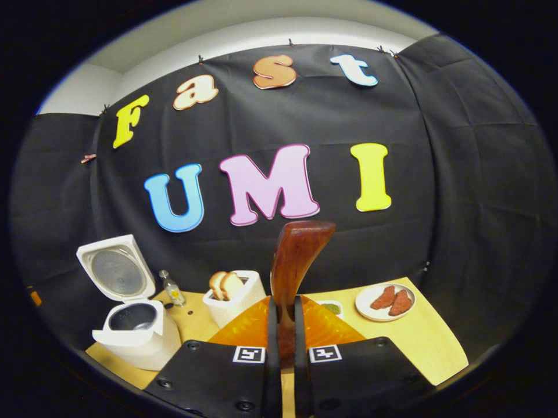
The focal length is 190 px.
Say the depth of the surface at (365, 291).
a) 11.6 in
b) 21.6 in
Answer: b
How far off is the surface at (204, 288) from whoever took this picture?
a) 32.1 in
b) 20.4 in
Answer: a
Straight-line distance, the surface at (217, 344) to the surface at (325, 184)?
a) 2.9 in
b) 27.7 in
c) 13.1 in
d) 6.2 in
Answer: b
I'd like to know the distance between the surface at (390, 242) and the surface at (365, 291).
a) 11.7 in
b) 16.9 in
Answer: a
When you look at this picture and think about how far things are from the camera, which would you say is nearer, the surface at (217, 344) or the surface at (325, 184)?
a) the surface at (217, 344)
b) the surface at (325, 184)
Answer: a
what is distance of the surface at (362, 89) to the camera
a) 25.1 in
b) 50.5 in
Answer: a
At what distance from the camera does the surface at (390, 242) appear?
a) 50.5 in
b) 27.9 in
Answer: b
The surface at (287, 127) — depth?
a) 14.8 in
b) 27.2 in
Answer: b
